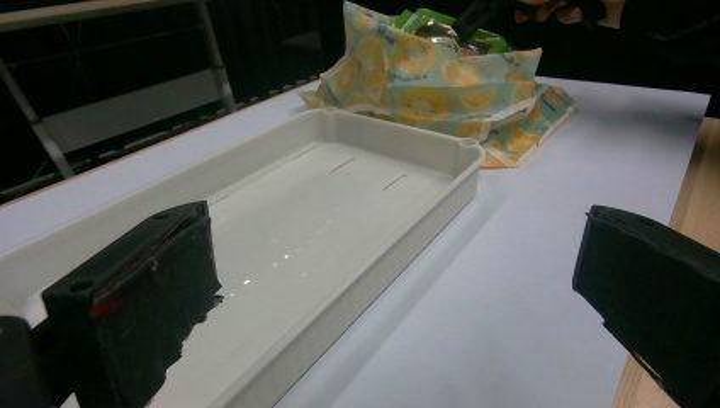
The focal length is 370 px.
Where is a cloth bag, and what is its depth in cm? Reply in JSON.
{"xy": [401, 80], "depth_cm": 34.8}
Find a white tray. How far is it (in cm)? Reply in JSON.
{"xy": [337, 192], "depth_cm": 33.3}
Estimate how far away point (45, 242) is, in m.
0.251
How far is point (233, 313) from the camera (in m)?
0.231
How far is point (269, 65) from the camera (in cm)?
205.9
